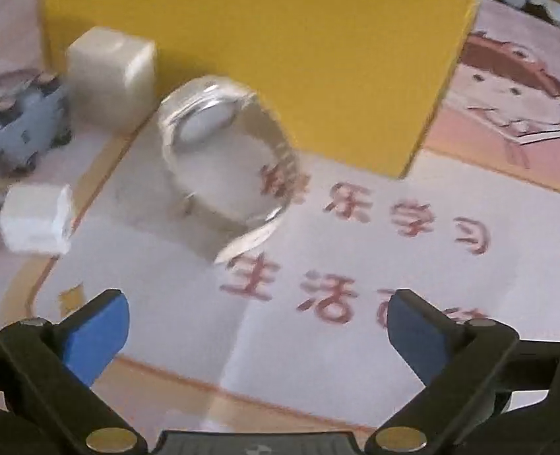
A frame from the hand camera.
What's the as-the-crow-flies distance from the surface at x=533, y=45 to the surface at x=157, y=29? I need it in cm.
42.0 cm

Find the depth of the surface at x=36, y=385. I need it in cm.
6.8 cm

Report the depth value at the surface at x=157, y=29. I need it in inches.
9.7 in

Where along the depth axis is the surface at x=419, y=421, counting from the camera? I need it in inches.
2.4 in

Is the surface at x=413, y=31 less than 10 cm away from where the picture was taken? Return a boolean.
false

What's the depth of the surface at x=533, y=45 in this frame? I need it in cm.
46.6 cm

